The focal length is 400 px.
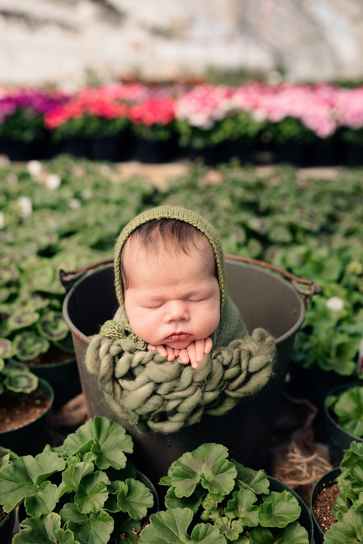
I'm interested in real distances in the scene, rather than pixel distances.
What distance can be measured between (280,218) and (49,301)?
166 cm

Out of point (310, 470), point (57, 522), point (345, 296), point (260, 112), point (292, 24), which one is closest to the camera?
point (57, 522)

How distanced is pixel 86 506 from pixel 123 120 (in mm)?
5496

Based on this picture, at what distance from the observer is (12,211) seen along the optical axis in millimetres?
3027

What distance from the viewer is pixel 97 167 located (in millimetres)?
4406

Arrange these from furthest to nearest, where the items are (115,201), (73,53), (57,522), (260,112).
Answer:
(73,53) → (260,112) → (115,201) → (57,522)

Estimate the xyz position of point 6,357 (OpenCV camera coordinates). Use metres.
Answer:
(-0.71, 0.35, 1.64)

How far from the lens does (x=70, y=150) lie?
244 inches

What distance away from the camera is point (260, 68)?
22547 mm

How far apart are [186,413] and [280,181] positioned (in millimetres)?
3147

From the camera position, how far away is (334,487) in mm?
1370

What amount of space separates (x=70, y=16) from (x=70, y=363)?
38926 millimetres

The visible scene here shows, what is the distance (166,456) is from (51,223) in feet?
6.32

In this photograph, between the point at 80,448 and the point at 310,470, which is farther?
the point at 310,470

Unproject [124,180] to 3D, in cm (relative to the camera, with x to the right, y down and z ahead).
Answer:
(-58, -93, 407)

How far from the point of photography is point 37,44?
2933 cm

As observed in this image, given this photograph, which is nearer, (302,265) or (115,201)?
(302,265)

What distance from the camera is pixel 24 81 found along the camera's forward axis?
22906 mm

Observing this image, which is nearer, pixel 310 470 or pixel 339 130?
pixel 310 470

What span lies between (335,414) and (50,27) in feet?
128

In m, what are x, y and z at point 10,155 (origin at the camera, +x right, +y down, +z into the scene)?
(-2.65, -1.81, 6.20)

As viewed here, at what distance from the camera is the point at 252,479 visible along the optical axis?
3.77 feet

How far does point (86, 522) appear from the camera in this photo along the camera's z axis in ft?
3.46
